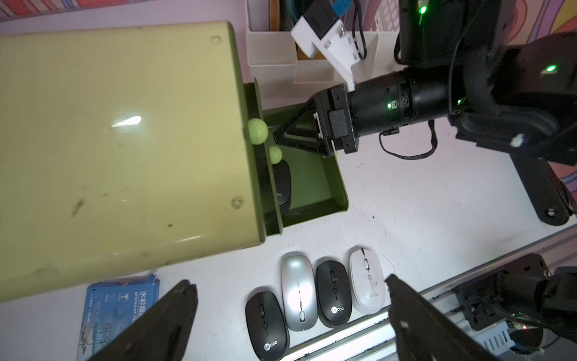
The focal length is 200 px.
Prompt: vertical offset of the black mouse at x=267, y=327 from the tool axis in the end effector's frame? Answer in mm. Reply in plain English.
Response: The TCP, moving up or down in the gripper's frame to center on the black mouse at x=267, y=327, needs to go 247 millimeters down.

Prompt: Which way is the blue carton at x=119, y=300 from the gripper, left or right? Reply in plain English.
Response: To center on the blue carton at x=119, y=300, the arm must translate left.

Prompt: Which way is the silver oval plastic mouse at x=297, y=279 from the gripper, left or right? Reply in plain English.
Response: To center on the silver oval plastic mouse at x=297, y=279, the arm must translate right.

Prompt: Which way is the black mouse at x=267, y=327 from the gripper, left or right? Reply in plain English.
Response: To center on the black mouse at x=267, y=327, the arm must translate left.

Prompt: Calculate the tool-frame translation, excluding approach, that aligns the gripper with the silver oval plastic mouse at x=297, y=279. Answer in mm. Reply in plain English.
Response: To center the silver oval plastic mouse at x=297, y=279 on the tool axis, the gripper moves 15 millimeters to the right and 206 millimeters down.

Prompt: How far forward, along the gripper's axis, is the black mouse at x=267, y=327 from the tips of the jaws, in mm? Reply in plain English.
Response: Moving straight along its axis, the tool tip reaches the level of the black mouse at x=267, y=327 after 119 millimeters.

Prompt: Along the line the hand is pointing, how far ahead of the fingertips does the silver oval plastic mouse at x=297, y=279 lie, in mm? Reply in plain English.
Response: The axial distance from the jaws to the silver oval plastic mouse at x=297, y=279 is 169 millimeters.

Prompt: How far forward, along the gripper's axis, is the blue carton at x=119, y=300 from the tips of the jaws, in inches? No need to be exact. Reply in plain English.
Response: Looking down the gripper's axis, the fingertips are behind the blue carton at x=119, y=300 by 5 inches.

